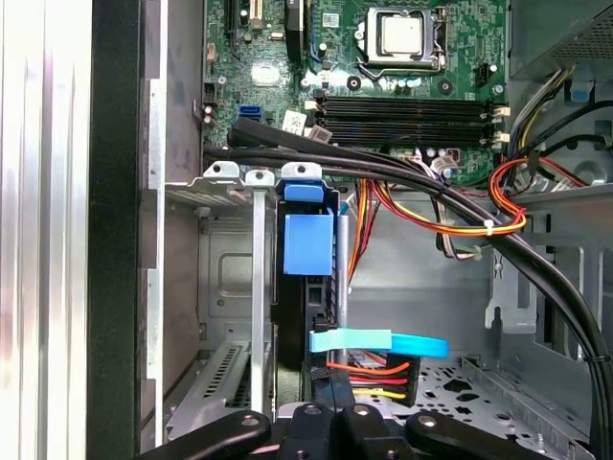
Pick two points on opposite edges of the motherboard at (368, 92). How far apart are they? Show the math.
Actual size ≈ 24.2 cm
Edges: (203, 92), (504, 92)
Size in pixels = 504 − 203 = 301 px
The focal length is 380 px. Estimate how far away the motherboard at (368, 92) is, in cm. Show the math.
Distance = focal length × actual size / size in pixels = 380 × 24.2 / 301 = 30.6 cm
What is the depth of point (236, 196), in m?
0.216
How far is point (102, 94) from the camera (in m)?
0.143
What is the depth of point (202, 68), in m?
0.300
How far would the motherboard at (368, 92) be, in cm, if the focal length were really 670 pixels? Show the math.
Distance = focal length × actual size / size in pixels = 670 × 24.2 / 301 = 53.9 cm
